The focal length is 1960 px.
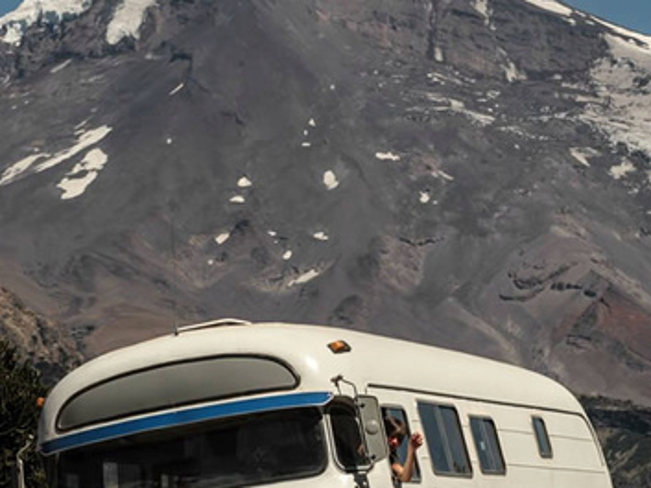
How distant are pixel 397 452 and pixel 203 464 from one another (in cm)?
214

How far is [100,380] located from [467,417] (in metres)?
4.47

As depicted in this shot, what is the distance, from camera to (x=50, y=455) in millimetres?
19211

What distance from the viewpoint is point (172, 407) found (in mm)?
18529

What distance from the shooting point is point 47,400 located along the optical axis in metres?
19.6

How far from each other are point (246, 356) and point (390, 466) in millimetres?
1834

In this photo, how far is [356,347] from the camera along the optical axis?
1938cm

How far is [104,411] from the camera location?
1886 centimetres

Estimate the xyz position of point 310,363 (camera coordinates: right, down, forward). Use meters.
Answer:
(-0.14, 1.13, 18.45)

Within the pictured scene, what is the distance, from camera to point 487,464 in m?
21.7

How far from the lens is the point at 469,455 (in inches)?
837

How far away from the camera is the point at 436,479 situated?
20160mm

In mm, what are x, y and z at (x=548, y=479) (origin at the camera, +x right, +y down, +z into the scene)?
(2710, 2870, 23638)

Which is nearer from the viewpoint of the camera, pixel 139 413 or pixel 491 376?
pixel 139 413

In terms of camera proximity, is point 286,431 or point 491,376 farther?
point 491,376

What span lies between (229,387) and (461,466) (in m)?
3.60

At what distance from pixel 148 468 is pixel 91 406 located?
2.98 feet

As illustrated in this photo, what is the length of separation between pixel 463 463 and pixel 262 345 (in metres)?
3.47

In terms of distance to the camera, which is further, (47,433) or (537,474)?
(537,474)

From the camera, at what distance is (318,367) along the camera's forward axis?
60.6 feet

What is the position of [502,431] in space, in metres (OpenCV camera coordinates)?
(2.03, 2.16, 22.42)
